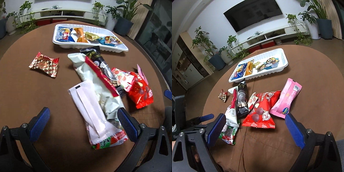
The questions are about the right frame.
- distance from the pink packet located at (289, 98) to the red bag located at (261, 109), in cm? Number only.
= 7.7
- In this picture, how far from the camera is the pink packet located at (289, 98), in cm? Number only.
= 19.4
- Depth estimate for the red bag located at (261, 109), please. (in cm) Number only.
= 17.8
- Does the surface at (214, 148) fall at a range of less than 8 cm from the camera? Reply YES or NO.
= NO
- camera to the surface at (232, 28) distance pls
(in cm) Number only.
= 180.4
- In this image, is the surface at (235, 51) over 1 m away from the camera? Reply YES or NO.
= YES
